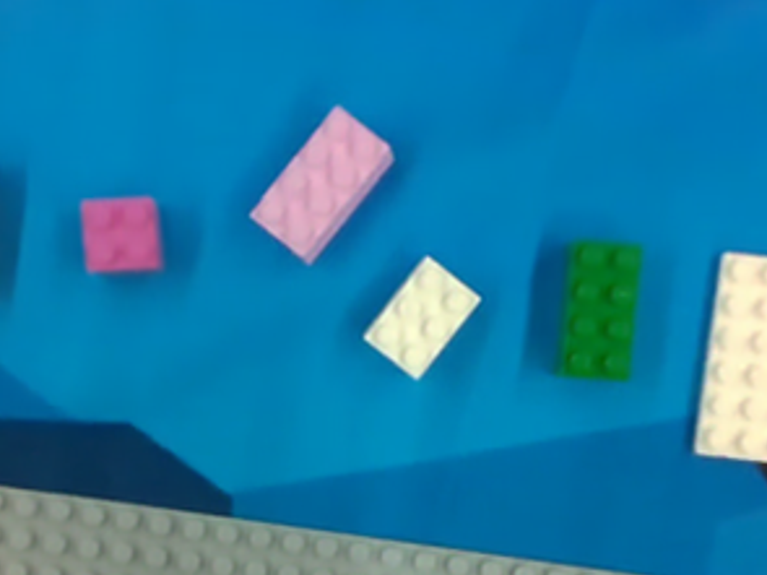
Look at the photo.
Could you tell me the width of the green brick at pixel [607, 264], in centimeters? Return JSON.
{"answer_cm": 1.6}
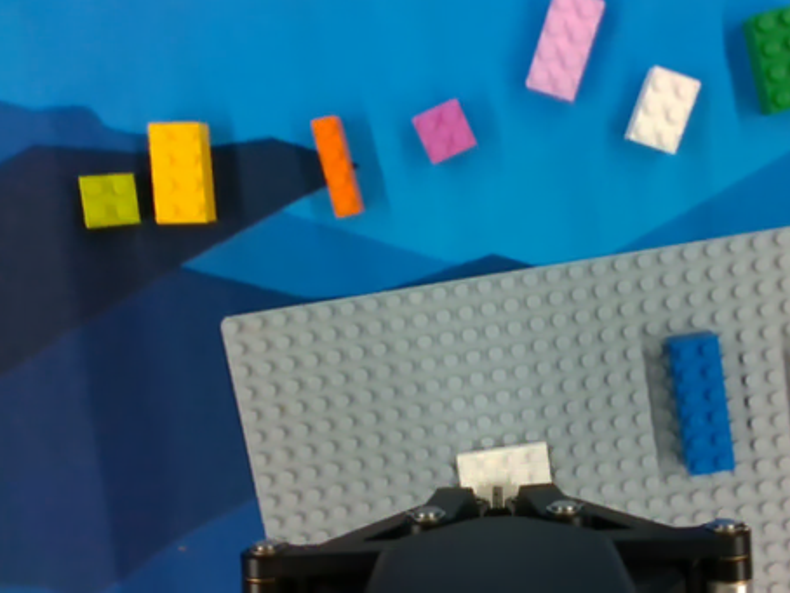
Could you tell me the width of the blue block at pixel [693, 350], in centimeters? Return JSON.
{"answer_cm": 1.6}
